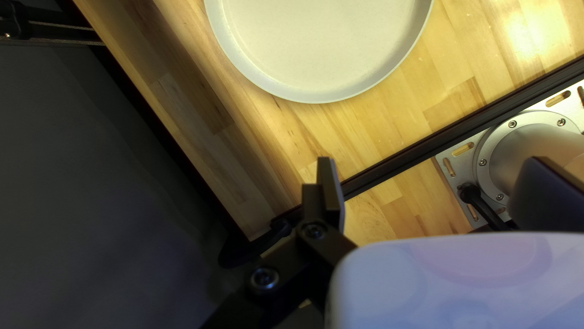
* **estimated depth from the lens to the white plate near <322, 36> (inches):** 14.9
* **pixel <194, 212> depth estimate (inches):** 20.1
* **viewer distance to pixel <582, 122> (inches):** 15.2
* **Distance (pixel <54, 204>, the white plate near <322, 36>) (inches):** 13.9
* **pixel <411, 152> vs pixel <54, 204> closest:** pixel <54, 204>
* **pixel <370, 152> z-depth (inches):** 16.7
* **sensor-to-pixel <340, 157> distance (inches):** 16.9
